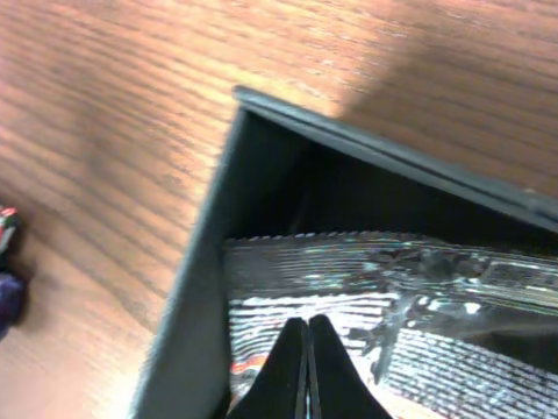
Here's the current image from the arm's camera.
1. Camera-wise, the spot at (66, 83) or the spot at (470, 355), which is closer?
the spot at (470, 355)
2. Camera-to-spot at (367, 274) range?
10.8cm
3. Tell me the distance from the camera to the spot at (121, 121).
18.6cm
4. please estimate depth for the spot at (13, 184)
21.1cm
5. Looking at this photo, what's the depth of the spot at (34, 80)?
20.3cm
